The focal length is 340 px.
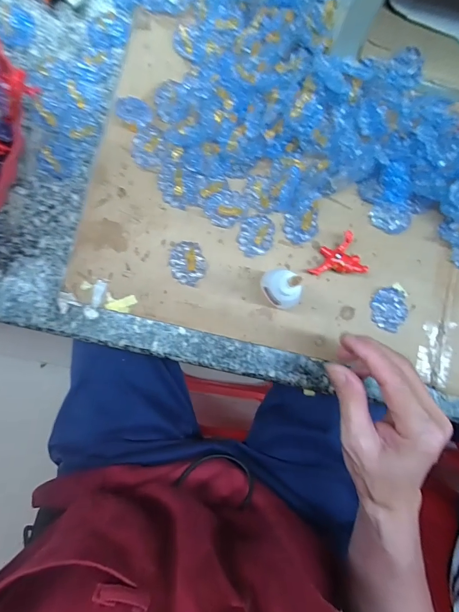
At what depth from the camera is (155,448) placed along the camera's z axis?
434 mm

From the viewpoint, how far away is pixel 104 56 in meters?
0.33

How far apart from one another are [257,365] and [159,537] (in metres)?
0.15

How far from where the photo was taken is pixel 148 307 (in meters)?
0.31

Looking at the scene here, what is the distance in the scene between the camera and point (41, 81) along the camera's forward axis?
1.047ft

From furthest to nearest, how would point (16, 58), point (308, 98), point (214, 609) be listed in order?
point (16, 58) → point (308, 98) → point (214, 609)

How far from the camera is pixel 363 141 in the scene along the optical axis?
31.2cm

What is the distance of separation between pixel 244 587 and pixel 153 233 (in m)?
0.27

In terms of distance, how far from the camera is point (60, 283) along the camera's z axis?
1.011ft

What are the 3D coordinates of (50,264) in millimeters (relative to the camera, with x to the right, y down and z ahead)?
(-162, -38, 310)

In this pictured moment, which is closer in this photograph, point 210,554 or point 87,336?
point 210,554

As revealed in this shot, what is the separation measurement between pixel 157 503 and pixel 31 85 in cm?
40.2

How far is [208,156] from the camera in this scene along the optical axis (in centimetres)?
30.6

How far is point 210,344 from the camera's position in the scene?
31.0 centimetres

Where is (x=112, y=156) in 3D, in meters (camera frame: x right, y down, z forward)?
(-0.106, -0.136, 0.310)

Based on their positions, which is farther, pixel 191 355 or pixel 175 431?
pixel 175 431

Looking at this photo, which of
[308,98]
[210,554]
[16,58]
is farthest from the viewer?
[16,58]

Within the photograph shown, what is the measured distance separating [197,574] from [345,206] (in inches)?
12.20

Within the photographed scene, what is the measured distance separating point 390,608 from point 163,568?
0.643ft

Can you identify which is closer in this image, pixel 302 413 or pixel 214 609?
pixel 214 609

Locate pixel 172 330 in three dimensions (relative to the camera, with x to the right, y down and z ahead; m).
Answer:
(-0.051, 0.022, 0.310)

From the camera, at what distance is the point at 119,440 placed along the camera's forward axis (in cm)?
42.0

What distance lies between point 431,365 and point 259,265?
17.9cm
